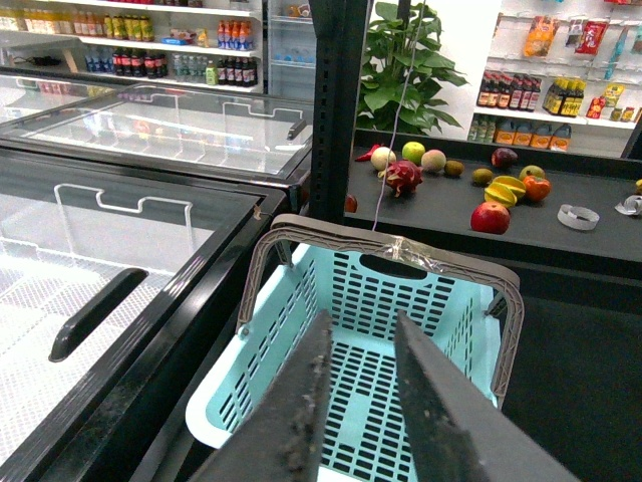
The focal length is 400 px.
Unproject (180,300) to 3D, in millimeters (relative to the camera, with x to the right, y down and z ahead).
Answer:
(-196, 76, 555)

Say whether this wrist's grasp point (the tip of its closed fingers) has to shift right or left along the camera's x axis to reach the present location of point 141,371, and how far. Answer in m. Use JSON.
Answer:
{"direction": "left", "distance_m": 0.209}

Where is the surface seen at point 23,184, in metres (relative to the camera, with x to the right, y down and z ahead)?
(-0.669, -0.139, 0.891)

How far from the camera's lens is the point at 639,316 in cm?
83.4

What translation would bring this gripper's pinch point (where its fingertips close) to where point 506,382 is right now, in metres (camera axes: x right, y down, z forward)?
(0.170, 0.110, 0.283)

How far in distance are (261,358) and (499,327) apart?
29.1 centimetres

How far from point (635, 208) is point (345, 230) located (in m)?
1.293

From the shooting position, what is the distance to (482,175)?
1.369m

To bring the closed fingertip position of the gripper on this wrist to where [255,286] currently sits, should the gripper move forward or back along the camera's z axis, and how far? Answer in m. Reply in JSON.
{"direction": "forward", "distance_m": 0.337}

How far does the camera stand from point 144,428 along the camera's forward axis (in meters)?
0.435

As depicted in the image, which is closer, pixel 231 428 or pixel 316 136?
pixel 231 428

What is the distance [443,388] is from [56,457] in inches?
16.43

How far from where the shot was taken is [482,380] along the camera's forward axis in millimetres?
426

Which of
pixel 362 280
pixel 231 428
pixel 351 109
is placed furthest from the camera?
pixel 351 109

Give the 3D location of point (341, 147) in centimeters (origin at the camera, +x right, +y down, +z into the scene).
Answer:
(4.3, -20.6, 83.1)

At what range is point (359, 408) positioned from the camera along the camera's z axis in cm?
59.0

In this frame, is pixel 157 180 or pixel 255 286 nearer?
pixel 255 286

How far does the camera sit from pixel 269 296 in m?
0.484

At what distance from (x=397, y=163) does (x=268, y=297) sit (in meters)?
0.868

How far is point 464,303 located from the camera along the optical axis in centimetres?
62.2

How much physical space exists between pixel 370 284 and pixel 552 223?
78.1 centimetres

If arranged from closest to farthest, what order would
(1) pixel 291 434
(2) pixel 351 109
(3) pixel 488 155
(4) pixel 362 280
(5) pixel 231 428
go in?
(1) pixel 291 434 → (5) pixel 231 428 → (4) pixel 362 280 → (2) pixel 351 109 → (3) pixel 488 155

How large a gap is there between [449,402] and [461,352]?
1.669 ft

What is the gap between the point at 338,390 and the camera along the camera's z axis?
0.615 meters

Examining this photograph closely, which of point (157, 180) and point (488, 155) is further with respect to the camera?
point (488, 155)

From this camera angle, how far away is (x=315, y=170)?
84.9 cm

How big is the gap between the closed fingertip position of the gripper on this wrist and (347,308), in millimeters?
607
